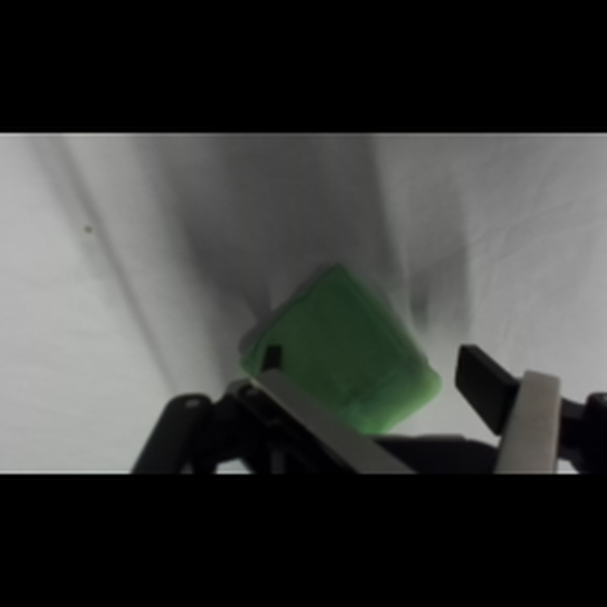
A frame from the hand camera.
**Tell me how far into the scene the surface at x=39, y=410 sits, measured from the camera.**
~199 millimeters

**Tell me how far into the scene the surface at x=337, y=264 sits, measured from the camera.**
~179 millimeters

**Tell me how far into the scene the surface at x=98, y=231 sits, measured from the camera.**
~167 millimeters

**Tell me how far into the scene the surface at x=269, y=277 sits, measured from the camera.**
~180 millimeters

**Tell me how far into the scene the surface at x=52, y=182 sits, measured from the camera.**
~158 millimeters

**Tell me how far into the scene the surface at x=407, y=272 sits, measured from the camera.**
~183 millimeters

